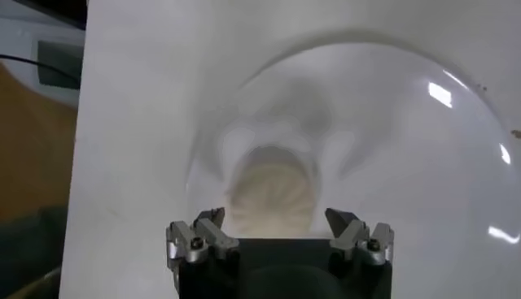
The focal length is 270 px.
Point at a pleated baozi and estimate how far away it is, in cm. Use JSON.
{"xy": [269, 191], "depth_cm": 25.5}
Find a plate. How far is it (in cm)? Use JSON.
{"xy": [423, 163], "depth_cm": 26.5}
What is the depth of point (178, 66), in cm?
26.6
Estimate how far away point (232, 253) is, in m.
0.147
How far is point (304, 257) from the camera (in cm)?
15.0
